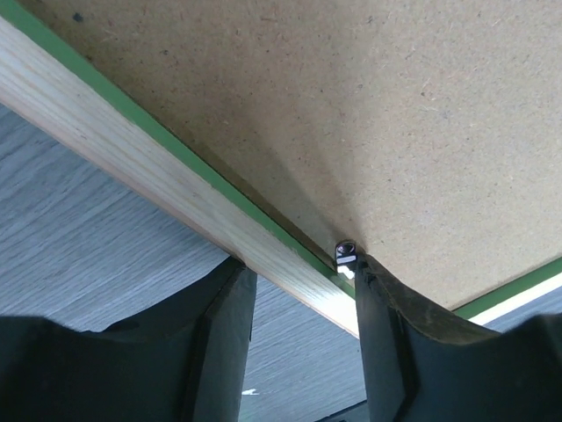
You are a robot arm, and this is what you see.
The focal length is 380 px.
Question: does the surface at (439, 343) sit further than 10 centimeters away from the lens
(Y/N)
Answer: N

Question: Depth order question: does the surface at (302, 194) come after the surface at (344, 347) going away from the camera? (Y/N)
Answer: N

Question: Say whether the surface at (398, 147) sits closer to the lens than the surface at (310, 274) does. (Y/N)
Answer: Y

Question: More than 10 centimeters between the camera and the surface at (265, 385)? (Y/N)
Answer: Y

Question: Straight-line distance, the surface at (265, 385) to the surface at (398, 147)? Use centimetres. Digits only.
Answer: 18.2

Question: How far from the camera would you say the surface at (431, 221) is? Use centimetres. Digits only.
Answer: 15.1

